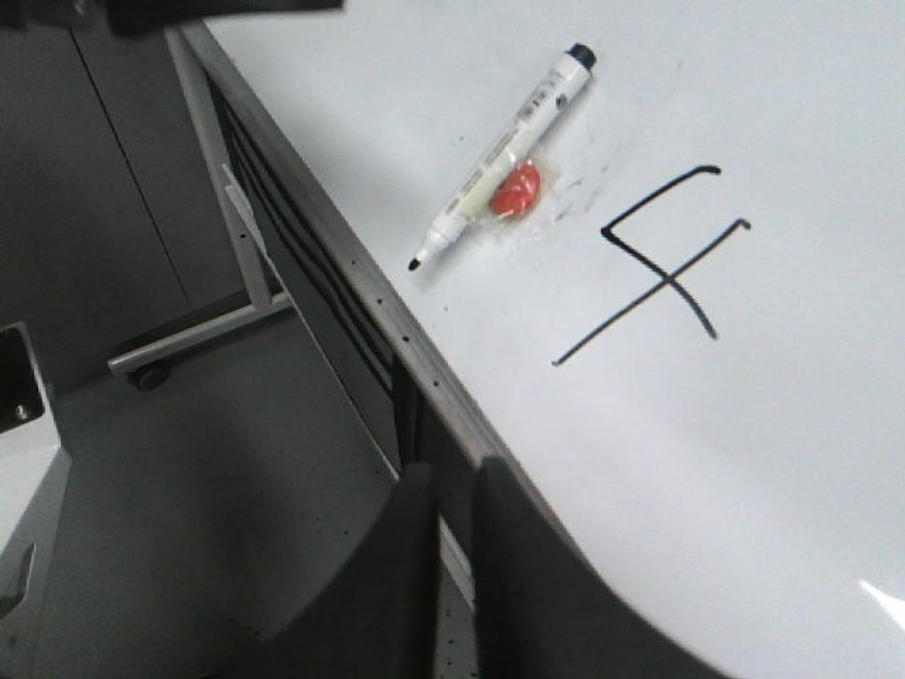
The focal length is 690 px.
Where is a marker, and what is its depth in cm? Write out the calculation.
Pixel: (570, 74)
Edge pixels: (411, 269), (590, 50)
Apparent span = √((590 − 411)² + (269 − 50)²) = 283 px
True span ≈ 12.9 cm
Distance = focal length × true span / apparent span = 690 × 12.9 / 283 = 31.5 cm
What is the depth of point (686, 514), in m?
0.268
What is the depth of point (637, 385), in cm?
28.8
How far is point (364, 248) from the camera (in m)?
0.397
